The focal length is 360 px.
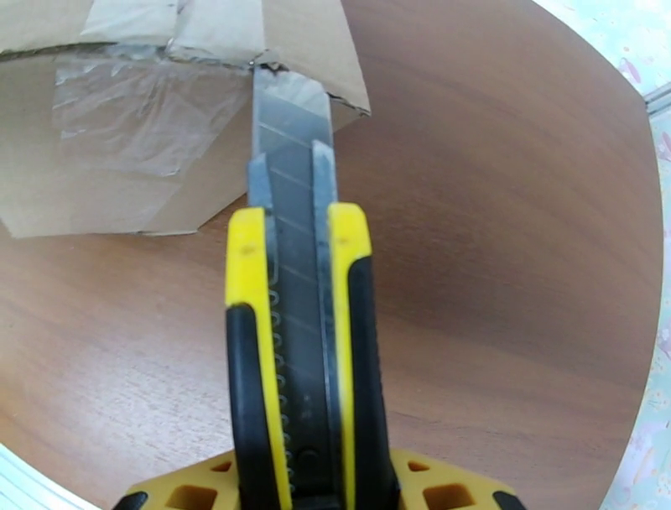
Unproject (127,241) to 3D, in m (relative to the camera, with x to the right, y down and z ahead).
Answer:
(-0.136, -0.027, 0.216)

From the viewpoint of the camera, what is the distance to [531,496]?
0.24 meters

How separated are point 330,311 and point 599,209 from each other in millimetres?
354

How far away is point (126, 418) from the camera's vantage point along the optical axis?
209 millimetres

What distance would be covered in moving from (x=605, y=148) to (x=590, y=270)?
16.0 cm

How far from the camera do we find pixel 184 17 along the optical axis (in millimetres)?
62

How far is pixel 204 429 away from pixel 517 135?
346 mm

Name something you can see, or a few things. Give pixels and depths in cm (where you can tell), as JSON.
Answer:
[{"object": "clear tape", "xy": [126, 117]}, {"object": "knife", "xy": [302, 351], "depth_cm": 6.9}, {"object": "blade", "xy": [289, 143], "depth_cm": 7.1}]

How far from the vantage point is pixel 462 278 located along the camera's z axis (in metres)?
0.24

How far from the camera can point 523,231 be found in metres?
0.25

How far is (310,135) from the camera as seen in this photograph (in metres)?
0.07

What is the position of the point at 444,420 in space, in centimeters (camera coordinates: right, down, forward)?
(8.9, 10.3, 23.5)

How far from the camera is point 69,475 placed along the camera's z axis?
0.650ft

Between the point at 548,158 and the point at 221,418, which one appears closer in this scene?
the point at 221,418

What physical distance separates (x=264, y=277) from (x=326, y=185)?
0.02 metres

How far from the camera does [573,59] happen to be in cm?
28.1

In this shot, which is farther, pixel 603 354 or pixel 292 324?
pixel 603 354

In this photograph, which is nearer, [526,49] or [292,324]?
[292,324]
